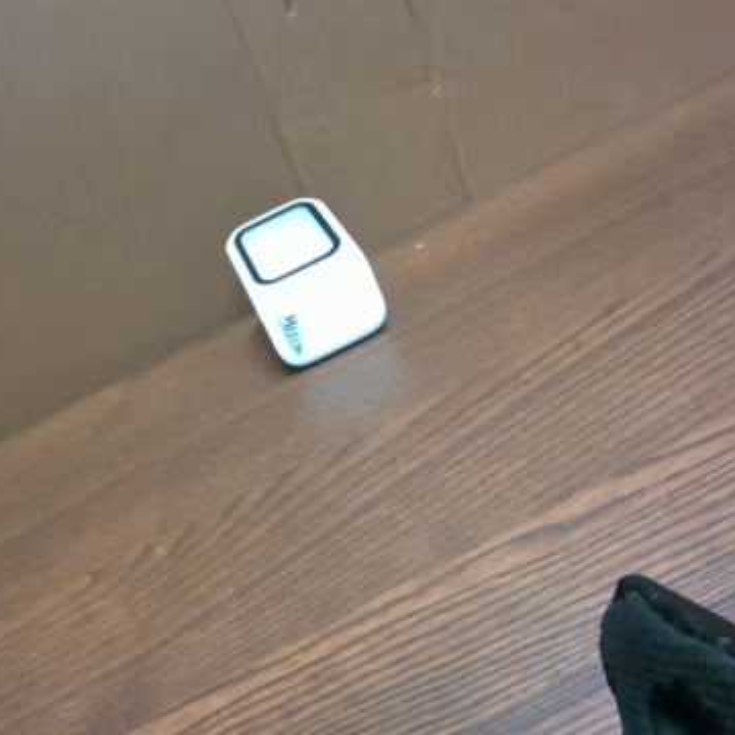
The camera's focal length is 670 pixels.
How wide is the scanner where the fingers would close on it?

0.090 m

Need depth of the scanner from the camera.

0.484 m

